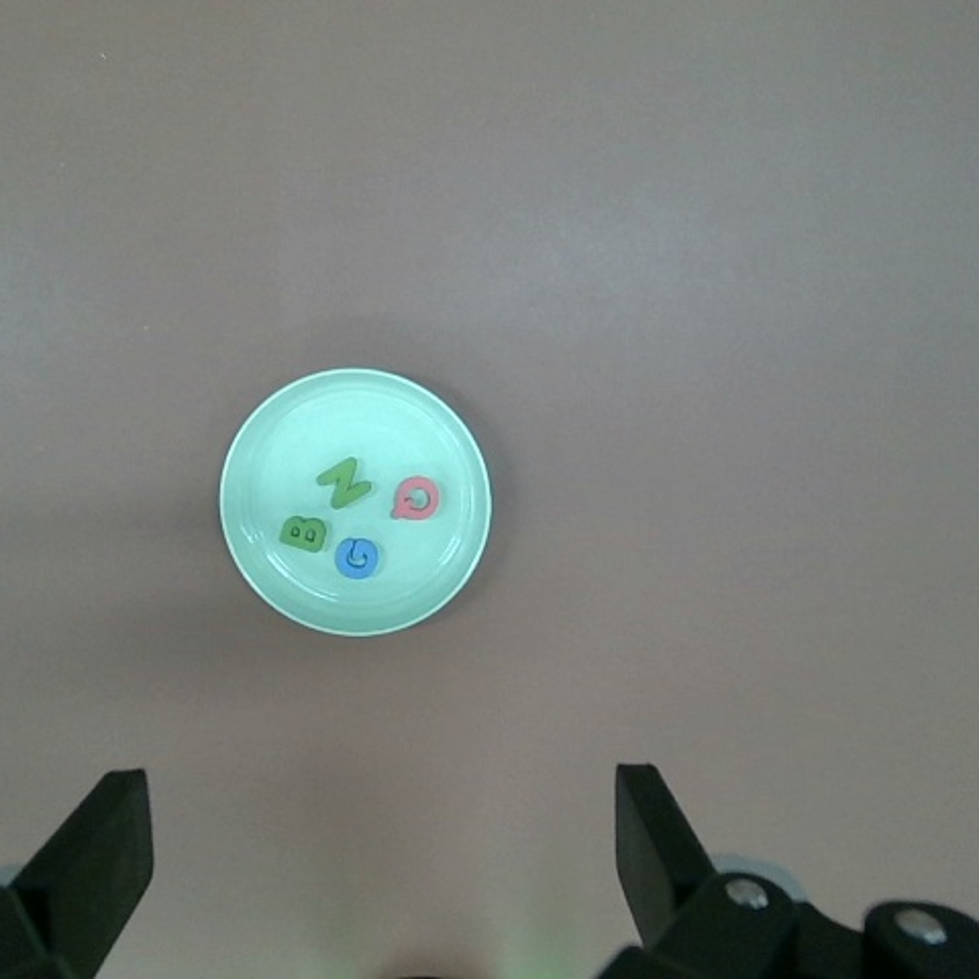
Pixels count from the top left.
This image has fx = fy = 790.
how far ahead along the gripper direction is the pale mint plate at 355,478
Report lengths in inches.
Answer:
17.2 in
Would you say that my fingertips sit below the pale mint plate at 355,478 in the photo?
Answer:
yes
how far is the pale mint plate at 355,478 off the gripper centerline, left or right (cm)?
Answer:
left by 4.5 cm
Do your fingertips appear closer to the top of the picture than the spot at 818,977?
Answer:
yes
